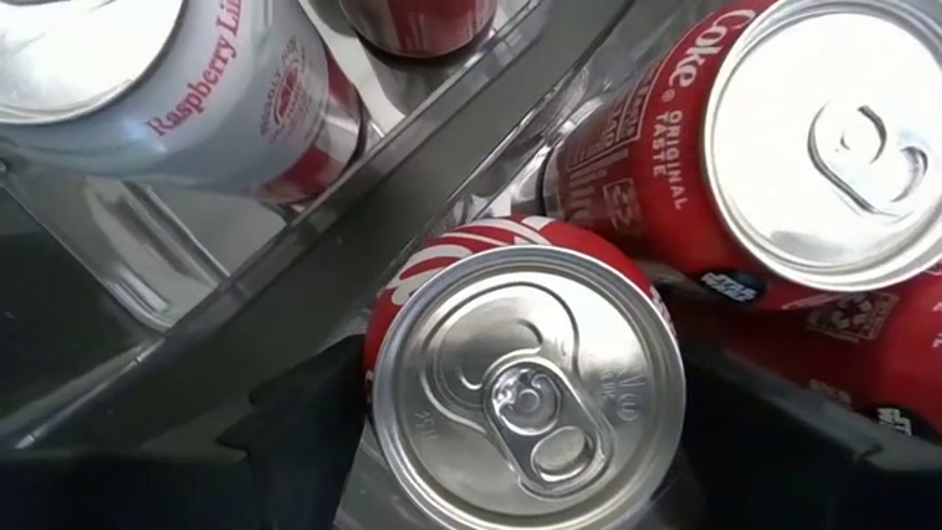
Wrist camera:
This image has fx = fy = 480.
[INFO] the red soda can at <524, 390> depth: 81 millimeters
